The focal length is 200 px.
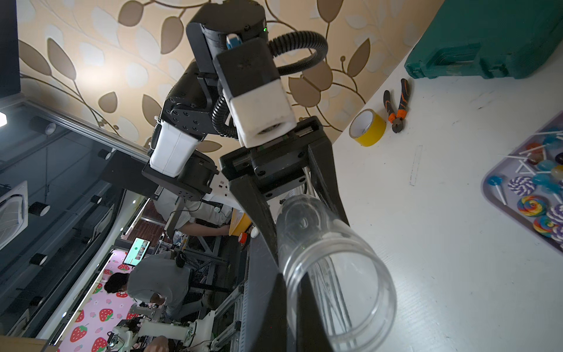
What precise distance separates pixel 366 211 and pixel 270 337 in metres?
0.465

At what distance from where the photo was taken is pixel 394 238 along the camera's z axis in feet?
1.296

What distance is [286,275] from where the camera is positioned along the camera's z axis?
94 millimetres

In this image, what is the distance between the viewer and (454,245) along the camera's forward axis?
309mm

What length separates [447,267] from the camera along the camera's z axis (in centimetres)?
30.6

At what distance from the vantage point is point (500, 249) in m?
0.266

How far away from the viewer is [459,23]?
39.8cm

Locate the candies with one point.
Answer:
(536, 198)

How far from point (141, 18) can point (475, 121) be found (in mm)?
850

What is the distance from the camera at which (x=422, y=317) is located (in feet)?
1.011

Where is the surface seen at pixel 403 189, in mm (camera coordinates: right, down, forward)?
(250, 34, 420)

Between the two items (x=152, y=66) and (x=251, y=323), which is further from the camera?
(x=251, y=323)

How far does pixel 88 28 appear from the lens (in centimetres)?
57.1

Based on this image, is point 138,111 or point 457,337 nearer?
point 457,337

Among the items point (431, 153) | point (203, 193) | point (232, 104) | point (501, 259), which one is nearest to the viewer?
point (232, 104)

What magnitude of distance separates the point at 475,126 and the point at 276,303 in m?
0.454

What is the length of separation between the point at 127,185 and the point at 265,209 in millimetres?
935

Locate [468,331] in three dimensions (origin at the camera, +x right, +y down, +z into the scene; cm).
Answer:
(24.2, 19.8, 26.2)
